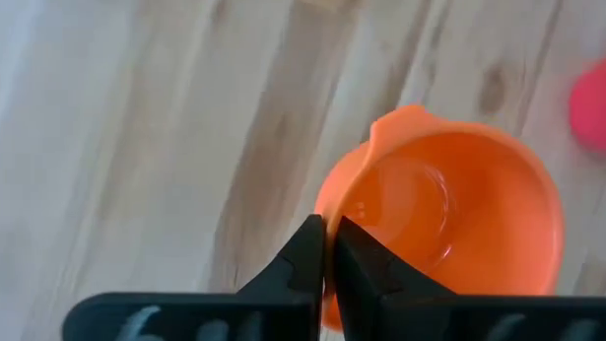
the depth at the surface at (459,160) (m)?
approx. 0.124 metres

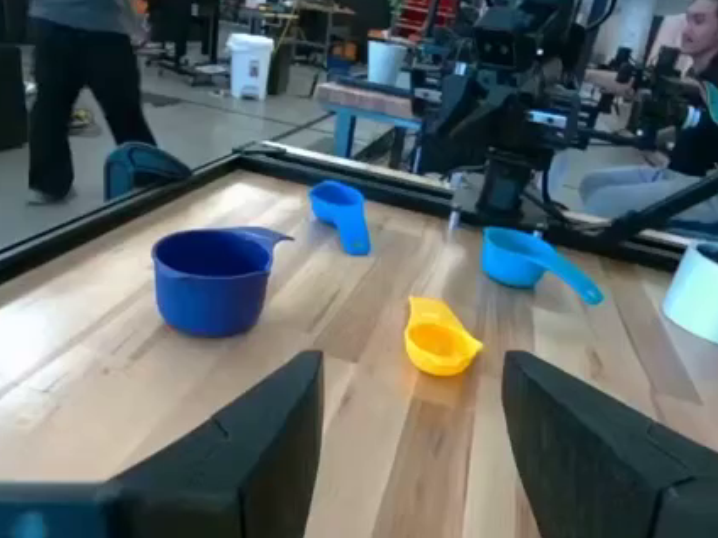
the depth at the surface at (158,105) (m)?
approx. 4.682 metres

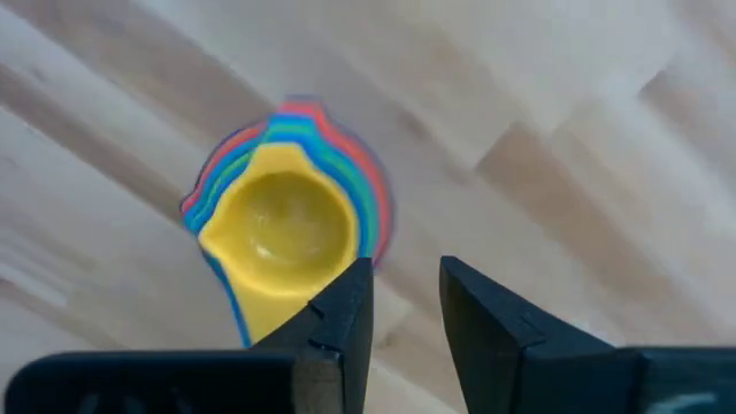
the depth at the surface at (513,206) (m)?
approx. 0.223 metres

